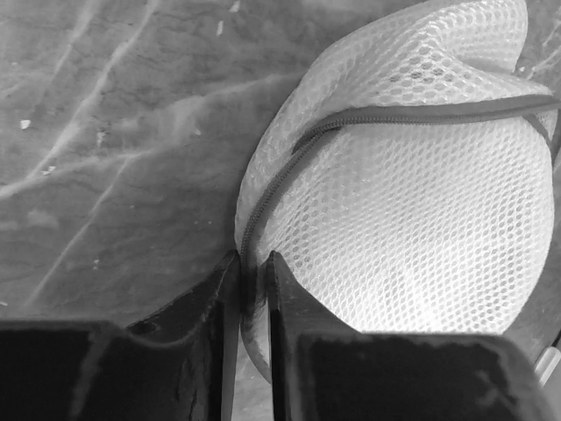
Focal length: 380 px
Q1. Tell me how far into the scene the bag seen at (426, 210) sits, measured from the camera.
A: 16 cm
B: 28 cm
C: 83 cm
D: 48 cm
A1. A

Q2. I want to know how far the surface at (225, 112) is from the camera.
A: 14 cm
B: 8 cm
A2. A

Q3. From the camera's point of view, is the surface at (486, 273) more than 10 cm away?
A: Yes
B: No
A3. A

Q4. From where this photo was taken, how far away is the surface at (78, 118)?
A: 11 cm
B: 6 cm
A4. A

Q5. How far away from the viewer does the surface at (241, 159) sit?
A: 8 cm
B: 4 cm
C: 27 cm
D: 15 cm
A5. D

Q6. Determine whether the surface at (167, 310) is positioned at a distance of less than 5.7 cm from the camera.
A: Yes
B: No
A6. B

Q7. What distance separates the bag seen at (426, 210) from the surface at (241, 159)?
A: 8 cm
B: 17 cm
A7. A

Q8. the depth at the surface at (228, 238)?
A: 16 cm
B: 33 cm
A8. A

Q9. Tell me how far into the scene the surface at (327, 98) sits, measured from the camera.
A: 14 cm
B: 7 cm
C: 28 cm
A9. A

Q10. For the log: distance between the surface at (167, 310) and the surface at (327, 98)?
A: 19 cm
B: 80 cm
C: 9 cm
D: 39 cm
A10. C

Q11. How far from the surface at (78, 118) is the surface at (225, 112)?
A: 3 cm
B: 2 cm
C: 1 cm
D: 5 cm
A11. D

